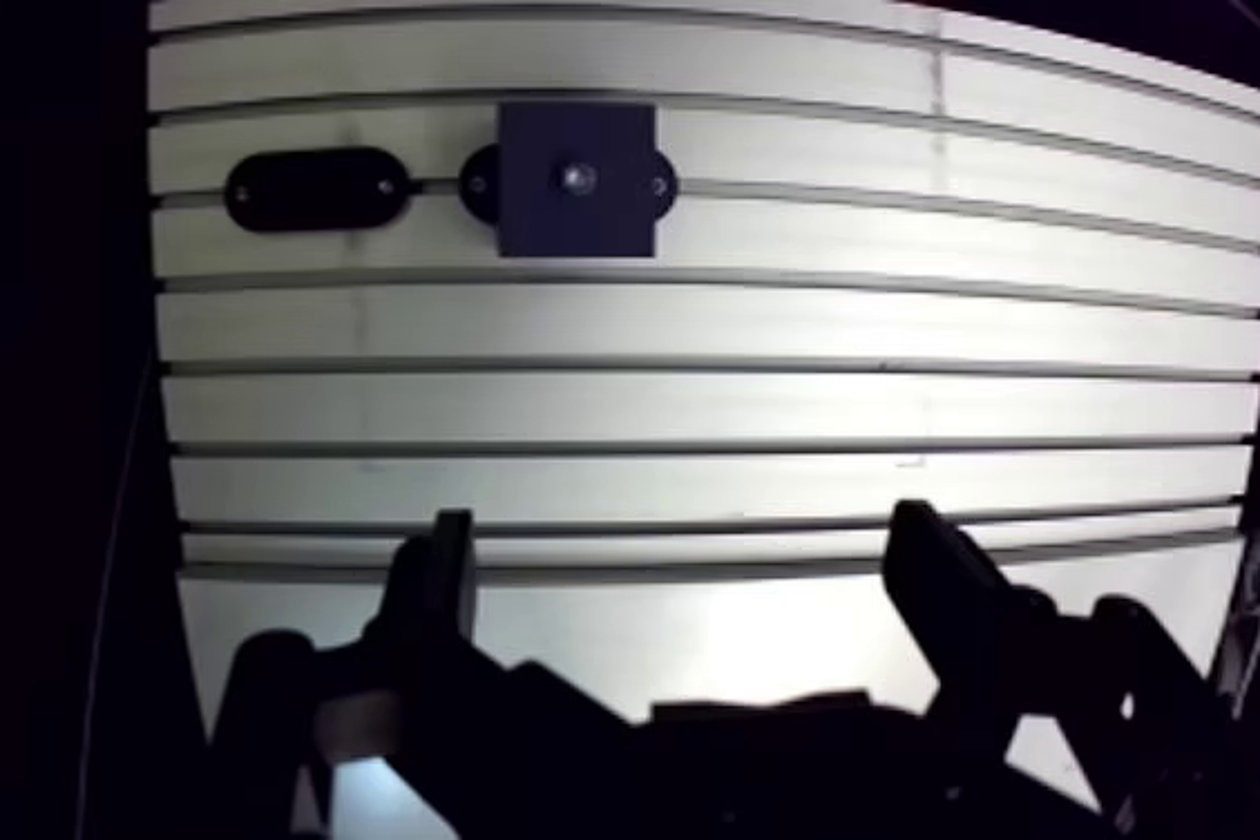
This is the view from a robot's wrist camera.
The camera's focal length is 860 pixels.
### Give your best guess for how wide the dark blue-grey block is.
approx. 0.071 meters

